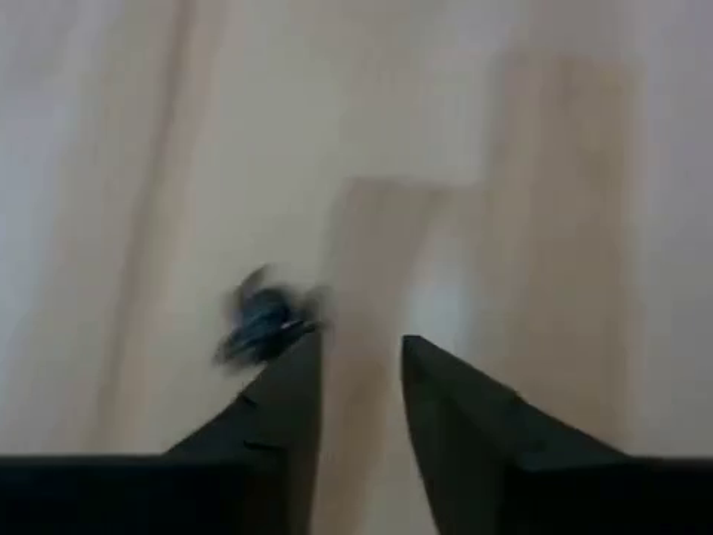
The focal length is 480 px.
**Question:** camera to pixel (364, 339) distance pls
(in meters)
**Answer:** 0.136 m.

**Question:** I'd like to know which is nearer the camera: pixel (563, 162) or pixel (282, 433).
**Answer:** Pixel (282, 433).

**Question:** I want to know how far pixel (63, 36) is from the camera. (in meters)
**Answer:** 0.152 m.

